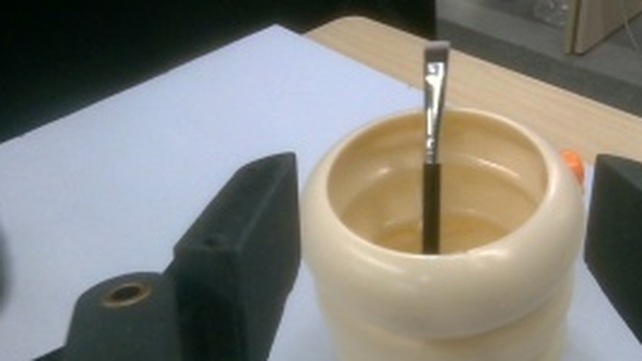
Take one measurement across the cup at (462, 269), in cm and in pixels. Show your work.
Real size ≈ 8.8 cm
Endpoints: (311, 269), (573, 269)
Size in the image = 573 − 311 = 262 px
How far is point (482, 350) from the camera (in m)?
0.176
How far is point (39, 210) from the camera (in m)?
0.347
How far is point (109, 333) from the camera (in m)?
0.057
